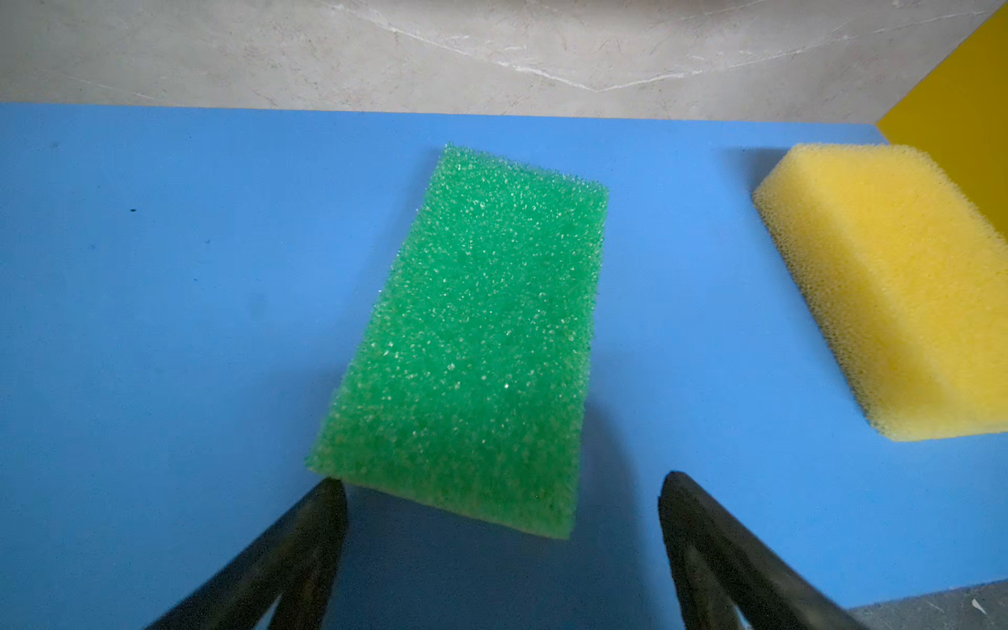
[request] Edge to edge, how wide is the green sponge?
[reply] 71 mm
[request] How long is it, the green sponge?
[reply] 121 mm
[request] Determine the distance from the green sponge at (475, 338) to the blue board at (163, 272).
[reply] 114 mm
